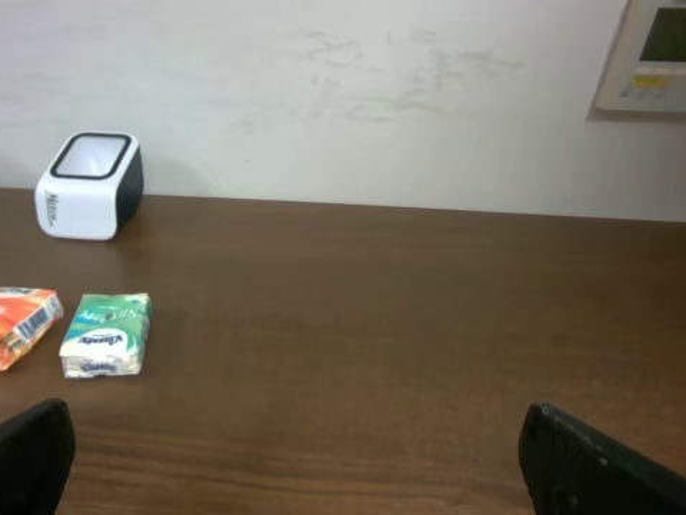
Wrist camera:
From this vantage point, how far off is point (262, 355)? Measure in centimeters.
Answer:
roughly 35.9 cm
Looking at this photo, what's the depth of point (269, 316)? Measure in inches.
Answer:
roughly 15.9 in
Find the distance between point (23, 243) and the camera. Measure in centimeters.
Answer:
roughly 47.2 cm
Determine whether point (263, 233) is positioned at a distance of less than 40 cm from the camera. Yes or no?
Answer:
no
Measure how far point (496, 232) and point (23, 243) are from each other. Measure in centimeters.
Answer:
roughly 55.6 cm
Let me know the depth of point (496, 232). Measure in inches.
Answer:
roughly 23.7 in
